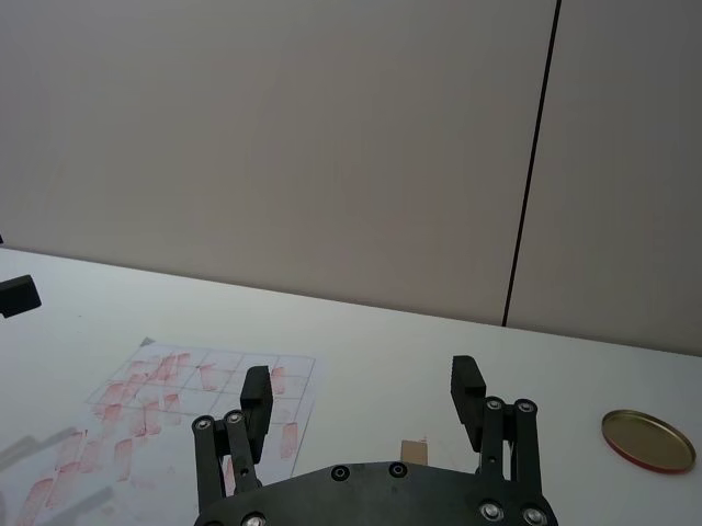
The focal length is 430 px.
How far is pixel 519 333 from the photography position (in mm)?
514

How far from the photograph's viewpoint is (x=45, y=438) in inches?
14.23

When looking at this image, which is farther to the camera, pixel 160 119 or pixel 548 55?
pixel 160 119

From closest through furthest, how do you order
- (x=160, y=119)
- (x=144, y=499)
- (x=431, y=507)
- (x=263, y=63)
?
1. (x=431, y=507)
2. (x=144, y=499)
3. (x=263, y=63)
4. (x=160, y=119)

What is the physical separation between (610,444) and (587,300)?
0.175 m

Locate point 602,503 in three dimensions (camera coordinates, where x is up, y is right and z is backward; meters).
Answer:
(-0.184, 0.194, -0.326)

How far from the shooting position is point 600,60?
1.305 feet

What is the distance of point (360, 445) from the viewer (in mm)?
371

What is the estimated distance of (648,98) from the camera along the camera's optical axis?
0.400 meters

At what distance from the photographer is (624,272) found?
0.471 metres

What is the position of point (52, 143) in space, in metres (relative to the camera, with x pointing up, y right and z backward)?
(0.169, -0.416, -0.600)

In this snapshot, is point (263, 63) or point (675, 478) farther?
point (263, 63)

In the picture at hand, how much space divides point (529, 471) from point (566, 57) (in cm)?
41.1

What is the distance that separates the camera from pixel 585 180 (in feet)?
1.457

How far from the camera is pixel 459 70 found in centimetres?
43.4

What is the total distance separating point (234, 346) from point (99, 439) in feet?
0.520

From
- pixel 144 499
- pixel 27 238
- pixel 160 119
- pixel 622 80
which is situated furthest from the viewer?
pixel 27 238

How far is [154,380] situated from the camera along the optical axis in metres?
0.430

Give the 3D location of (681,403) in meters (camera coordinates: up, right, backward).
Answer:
(-0.138, 0.326, -0.419)

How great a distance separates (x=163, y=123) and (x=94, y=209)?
190 millimetres

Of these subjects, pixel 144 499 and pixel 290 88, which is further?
pixel 290 88

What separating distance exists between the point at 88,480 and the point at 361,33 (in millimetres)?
471

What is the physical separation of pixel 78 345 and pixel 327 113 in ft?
1.245
